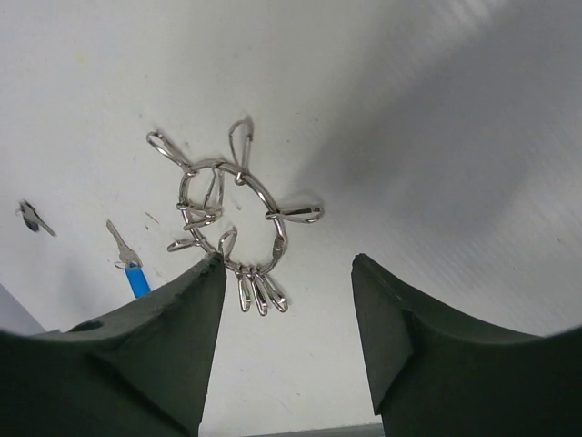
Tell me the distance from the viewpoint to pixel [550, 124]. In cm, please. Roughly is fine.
12 cm
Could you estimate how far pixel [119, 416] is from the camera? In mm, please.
64 mm
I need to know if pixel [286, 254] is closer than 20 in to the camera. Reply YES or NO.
YES
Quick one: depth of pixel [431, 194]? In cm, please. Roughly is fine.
15 cm
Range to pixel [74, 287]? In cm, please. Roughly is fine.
47 cm
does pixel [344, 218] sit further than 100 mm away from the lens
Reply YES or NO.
YES
